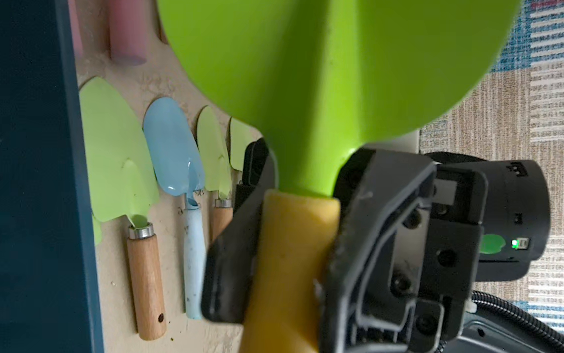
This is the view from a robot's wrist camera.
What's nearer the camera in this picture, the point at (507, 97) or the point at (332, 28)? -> the point at (332, 28)
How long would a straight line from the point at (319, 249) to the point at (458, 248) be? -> 0.090 metres
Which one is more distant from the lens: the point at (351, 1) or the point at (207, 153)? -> the point at (207, 153)
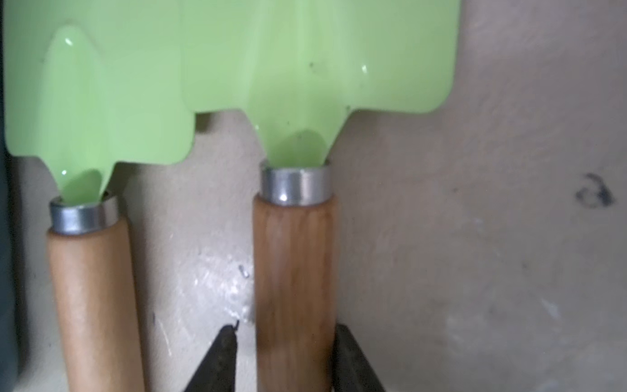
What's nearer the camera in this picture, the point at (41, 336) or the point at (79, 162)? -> the point at (79, 162)
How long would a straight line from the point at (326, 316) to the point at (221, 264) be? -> 0.042 metres
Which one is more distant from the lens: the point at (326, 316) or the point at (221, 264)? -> the point at (221, 264)
